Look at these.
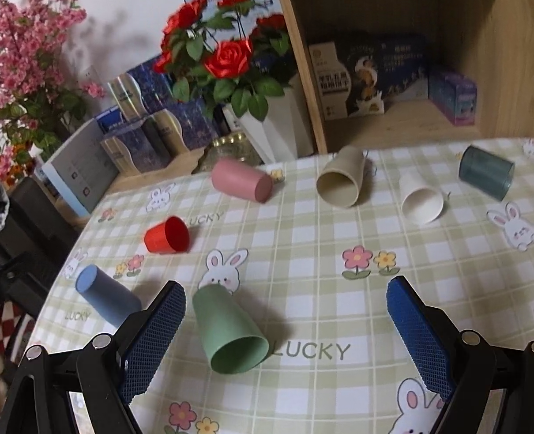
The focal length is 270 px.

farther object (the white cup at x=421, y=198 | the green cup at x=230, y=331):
the white cup
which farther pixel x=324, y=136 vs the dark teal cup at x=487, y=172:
pixel x=324, y=136
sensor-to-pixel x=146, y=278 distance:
18 inches
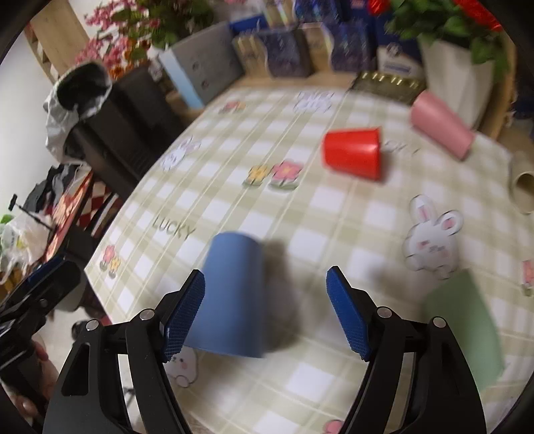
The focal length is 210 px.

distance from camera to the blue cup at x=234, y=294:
6 inches
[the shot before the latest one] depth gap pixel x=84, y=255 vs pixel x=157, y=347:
19 inches
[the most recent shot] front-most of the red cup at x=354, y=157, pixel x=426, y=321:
pixel x=426, y=321
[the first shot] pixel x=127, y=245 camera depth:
21 inches
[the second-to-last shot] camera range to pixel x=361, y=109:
26 inches
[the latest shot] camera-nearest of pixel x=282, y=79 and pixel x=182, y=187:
pixel x=182, y=187
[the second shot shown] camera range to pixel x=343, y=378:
5 inches
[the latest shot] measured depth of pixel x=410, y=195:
8 inches
